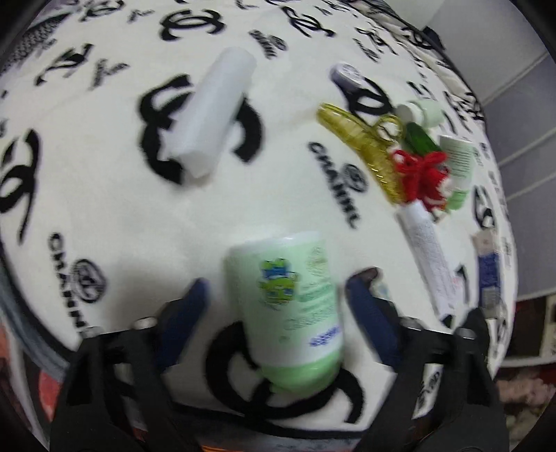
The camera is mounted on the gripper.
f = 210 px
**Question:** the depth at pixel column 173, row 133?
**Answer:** Around 9.8 cm

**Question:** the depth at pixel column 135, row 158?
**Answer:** Around 10.8 cm

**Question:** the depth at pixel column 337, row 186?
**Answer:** Around 14.7 cm

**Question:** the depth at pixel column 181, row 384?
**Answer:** Around 8.6 cm

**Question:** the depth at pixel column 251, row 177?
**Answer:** Around 12.8 cm

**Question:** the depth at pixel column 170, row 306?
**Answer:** Around 8.0 cm

